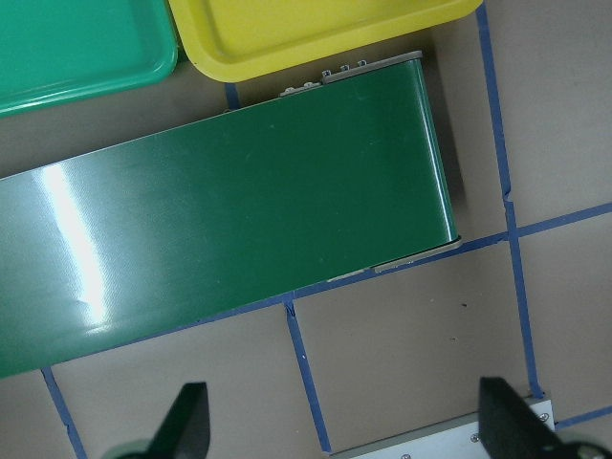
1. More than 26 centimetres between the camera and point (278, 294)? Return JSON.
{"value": true}
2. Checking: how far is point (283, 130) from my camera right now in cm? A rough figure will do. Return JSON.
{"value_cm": 34}
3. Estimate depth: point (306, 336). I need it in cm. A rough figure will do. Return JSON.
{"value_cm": 45}
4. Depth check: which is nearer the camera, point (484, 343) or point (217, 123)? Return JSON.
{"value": "point (217, 123)"}
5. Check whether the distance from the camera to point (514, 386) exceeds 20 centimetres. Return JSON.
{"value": true}
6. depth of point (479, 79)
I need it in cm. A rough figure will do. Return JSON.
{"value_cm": 42}
